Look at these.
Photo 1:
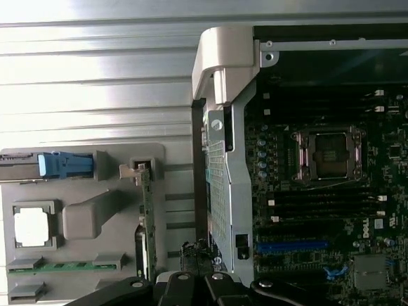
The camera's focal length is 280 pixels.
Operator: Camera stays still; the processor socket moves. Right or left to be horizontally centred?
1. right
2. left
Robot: 2
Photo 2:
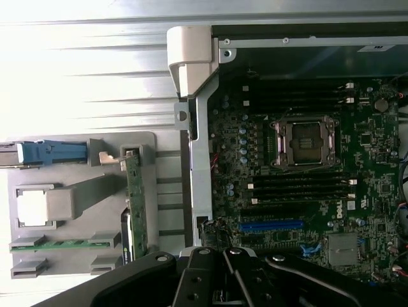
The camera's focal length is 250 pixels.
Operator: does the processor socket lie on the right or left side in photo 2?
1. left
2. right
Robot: 2
